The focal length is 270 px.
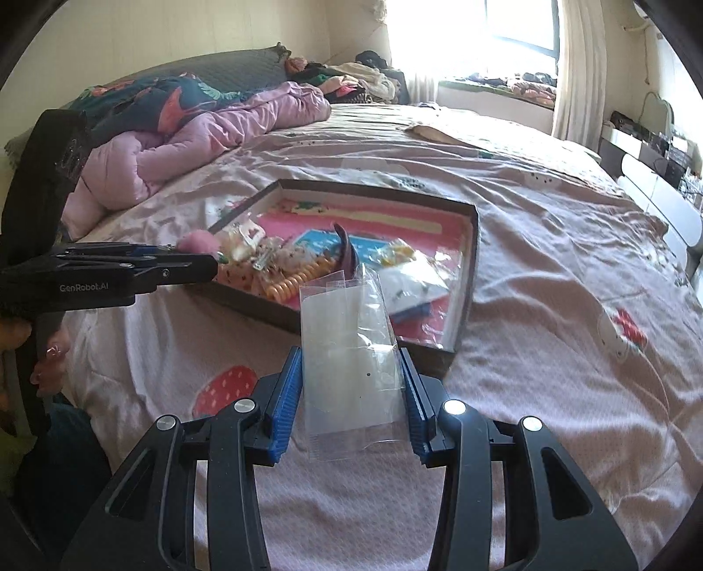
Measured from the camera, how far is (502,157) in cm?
51.8

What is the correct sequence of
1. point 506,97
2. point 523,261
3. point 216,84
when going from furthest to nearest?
point 506,97
point 216,84
point 523,261

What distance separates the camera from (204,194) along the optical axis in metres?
0.488

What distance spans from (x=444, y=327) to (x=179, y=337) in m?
0.245

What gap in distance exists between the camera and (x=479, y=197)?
14.99 inches

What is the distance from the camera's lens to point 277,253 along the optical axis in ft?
0.880

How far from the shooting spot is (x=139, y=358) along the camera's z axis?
7.76 inches

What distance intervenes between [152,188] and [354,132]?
686 millimetres

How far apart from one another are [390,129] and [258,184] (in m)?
0.604

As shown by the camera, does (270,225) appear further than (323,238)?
Yes

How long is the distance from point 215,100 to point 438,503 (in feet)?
3.766

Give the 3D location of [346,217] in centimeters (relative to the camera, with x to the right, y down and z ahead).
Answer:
(-0.4, -9.7, 36.0)

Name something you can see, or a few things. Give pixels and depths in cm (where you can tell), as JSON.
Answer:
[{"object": "clear plastic bag", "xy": [349, 352]}, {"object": "pink quilt", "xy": [176, 145], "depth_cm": 61.4}]

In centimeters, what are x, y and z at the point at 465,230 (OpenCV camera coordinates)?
(14.7, -7.3, 31.3)

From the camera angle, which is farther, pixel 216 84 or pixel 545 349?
pixel 216 84

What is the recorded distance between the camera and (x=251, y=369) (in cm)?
20.0

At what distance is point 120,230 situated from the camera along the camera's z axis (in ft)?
1.375

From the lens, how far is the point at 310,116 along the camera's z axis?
1.016m
